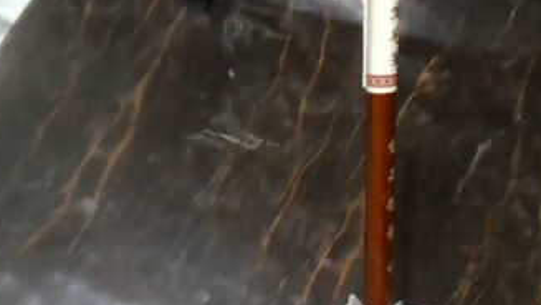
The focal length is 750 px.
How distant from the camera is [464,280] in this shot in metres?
0.411

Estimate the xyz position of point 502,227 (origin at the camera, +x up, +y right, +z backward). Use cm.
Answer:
(-4.2, 12.9, -42.1)

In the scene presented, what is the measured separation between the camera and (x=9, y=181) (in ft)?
1.402

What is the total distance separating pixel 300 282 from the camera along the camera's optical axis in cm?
41.0

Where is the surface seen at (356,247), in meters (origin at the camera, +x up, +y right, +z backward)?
(-0.053, 0.048, -0.416)

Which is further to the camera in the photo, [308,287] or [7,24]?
[7,24]

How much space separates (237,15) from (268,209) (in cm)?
12.5

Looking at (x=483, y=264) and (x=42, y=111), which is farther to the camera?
(x=42, y=111)

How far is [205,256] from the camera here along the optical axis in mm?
414

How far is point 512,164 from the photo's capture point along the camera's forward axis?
0.433m

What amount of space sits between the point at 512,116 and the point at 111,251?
243 mm

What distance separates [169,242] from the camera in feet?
1.367

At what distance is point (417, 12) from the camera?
46.5 cm

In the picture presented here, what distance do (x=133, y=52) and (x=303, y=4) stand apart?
109 millimetres

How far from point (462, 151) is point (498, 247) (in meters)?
0.058

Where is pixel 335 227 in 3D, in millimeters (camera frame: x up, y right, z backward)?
(-42, 36, -420)

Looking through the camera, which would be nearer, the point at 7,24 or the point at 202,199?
the point at 202,199

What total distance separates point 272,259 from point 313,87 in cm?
10.7

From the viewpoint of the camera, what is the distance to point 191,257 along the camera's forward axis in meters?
0.414

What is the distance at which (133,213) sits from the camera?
1.384 feet

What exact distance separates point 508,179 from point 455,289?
2.80 inches
